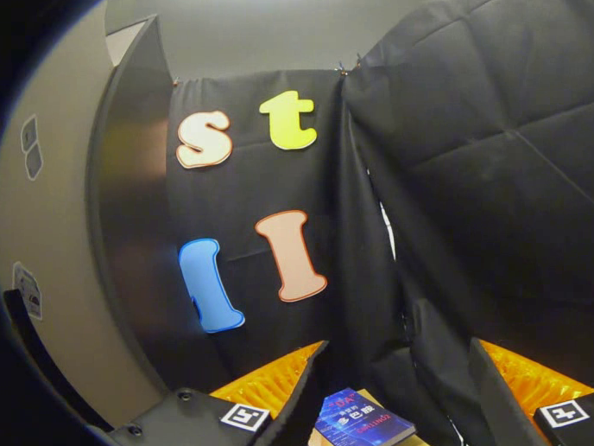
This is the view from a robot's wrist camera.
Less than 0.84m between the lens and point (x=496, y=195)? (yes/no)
yes
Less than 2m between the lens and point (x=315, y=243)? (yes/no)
yes
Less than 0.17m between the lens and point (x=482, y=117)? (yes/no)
no
